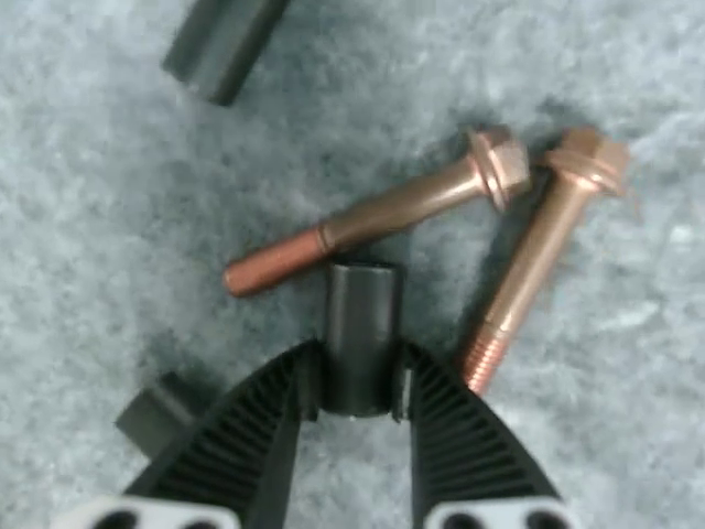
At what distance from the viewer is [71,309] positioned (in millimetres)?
132

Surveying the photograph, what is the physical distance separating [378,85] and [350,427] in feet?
0.271

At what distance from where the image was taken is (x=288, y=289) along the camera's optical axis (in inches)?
4.85

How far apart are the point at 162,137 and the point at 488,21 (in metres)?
0.083

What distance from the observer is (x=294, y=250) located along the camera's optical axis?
0.115 m

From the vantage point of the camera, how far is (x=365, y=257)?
0.392ft

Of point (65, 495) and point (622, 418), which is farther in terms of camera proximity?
point (65, 495)

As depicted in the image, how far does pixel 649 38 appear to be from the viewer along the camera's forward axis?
108 millimetres

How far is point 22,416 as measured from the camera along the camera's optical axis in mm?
135

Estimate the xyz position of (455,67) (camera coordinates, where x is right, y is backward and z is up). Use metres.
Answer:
(0.021, -0.115, 0.045)

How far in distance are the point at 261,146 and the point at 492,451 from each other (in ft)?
0.281

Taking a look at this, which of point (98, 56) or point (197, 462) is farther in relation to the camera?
point (98, 56)

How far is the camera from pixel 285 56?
4.75 inches

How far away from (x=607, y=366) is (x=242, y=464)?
81 millimetres

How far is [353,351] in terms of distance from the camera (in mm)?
107

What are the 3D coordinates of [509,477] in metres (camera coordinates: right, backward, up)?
(0.024, -0.082, -0.035)

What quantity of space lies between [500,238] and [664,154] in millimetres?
39

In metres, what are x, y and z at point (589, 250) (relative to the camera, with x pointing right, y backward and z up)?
(0.050, -0.112, 0.003)

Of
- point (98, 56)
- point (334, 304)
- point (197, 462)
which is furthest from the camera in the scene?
point (98, 56)

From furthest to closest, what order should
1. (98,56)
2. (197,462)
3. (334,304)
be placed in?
(98,56)
(334,304)
(197,462)

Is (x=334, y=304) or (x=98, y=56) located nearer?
(x=334, y=304)

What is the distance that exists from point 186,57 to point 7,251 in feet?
0.244

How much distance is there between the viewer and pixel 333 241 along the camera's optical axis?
11.4 cm
